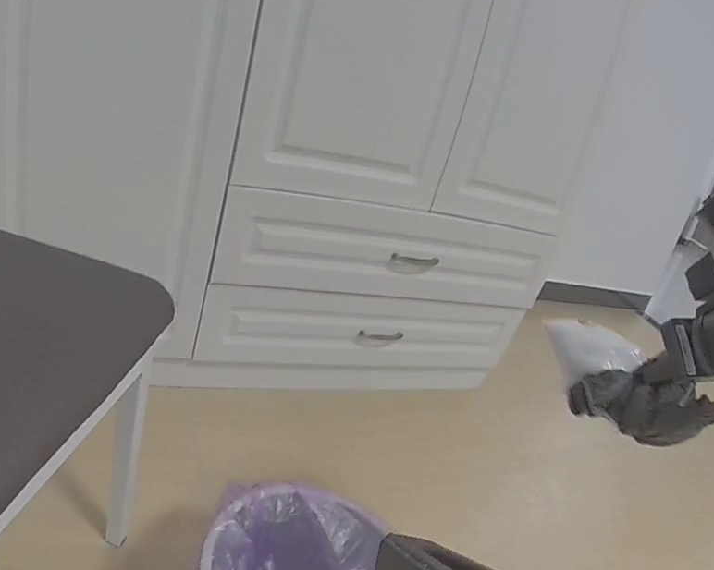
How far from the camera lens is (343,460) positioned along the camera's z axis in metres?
0.928

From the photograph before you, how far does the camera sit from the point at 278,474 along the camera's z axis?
84.8 cm

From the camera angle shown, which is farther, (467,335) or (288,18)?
(467,335)

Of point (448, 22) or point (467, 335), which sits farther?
point (467, 335)

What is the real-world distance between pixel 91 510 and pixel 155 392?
32.3 centimetres

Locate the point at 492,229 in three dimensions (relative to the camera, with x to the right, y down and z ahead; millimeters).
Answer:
(285, -114, 1049)

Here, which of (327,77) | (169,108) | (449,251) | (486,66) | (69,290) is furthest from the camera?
(449,251)

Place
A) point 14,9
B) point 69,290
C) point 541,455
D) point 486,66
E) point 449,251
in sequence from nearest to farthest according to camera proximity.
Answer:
point 69,290, point 14,9, point 486,66, point 449,251, point 541,455

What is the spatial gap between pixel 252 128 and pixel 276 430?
575mm

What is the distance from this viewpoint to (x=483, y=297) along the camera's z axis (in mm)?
1142

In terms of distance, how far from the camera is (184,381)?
3.039ft

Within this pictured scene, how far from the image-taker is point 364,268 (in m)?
0.955

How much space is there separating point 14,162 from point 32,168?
31 mm

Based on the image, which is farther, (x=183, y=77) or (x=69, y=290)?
(x=183, y=77)

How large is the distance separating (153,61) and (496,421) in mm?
1109

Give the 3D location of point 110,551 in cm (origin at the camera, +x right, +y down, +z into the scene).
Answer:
(-32.5, 39.4, 56.5)

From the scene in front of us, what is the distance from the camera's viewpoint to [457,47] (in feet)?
2.674

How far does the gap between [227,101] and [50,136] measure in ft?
0.904

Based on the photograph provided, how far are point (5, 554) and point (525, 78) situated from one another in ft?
3.866

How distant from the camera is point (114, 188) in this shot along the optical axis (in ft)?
2.202

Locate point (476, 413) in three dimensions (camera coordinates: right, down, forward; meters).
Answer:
(0.311, 0.313, 1.241)

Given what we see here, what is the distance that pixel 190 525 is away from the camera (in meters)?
0.669

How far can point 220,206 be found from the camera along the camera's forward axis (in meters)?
0.767
